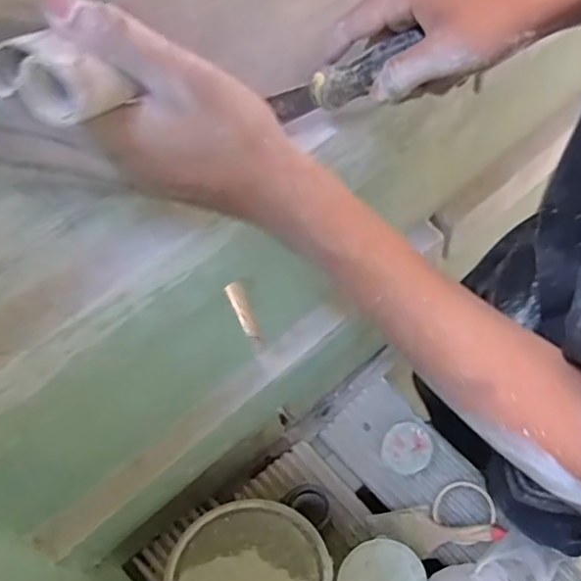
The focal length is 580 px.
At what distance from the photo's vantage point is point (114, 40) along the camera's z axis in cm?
29.8

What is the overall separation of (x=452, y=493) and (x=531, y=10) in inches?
26.94

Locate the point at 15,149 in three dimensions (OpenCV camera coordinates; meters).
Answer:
(-0.131, -0.063, 0.340)

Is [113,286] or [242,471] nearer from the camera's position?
[113,286]

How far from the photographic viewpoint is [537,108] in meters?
0.812

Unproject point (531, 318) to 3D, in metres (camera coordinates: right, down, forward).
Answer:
(0.206, 0.025, 0.473)

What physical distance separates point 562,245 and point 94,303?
31.1 centimetres

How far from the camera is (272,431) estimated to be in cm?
91.3

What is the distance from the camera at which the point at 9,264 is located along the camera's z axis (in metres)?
0.416

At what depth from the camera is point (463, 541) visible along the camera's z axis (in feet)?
2.546

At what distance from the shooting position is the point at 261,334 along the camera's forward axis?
0.706m

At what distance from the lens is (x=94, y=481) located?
0.636 metres

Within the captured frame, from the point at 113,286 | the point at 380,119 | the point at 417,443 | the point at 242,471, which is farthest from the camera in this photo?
the point at 242,471

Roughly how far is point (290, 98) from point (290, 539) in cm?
46.9

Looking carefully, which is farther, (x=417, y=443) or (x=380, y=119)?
(x=417, y=443)

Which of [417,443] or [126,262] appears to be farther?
[417,443]

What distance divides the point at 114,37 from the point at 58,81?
32 mm

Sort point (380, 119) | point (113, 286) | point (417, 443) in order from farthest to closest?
point (417, 443)
point (380, 119)
point (113, 286)

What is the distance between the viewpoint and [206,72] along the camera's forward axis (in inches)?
12.63

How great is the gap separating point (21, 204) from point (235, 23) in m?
0.174

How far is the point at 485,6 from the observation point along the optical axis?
1.248ft

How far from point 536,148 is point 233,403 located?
0.549 m

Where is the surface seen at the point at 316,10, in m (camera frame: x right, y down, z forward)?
(0.026, -0.188, 0.458)
